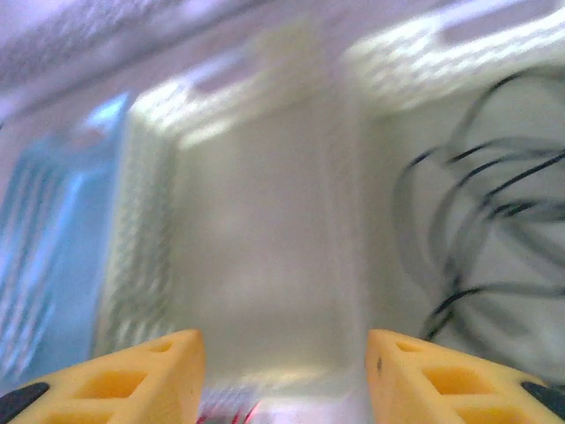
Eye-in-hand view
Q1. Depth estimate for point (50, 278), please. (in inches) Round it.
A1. Around 17 in.

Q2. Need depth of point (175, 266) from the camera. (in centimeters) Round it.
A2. Around 36 cm.

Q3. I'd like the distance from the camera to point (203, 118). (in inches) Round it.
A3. Around 15 in.

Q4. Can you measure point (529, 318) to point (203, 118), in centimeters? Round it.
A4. Around 34 cm.

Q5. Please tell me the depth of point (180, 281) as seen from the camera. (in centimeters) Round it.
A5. Around 35 cm.

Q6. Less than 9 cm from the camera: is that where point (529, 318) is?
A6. Nope.

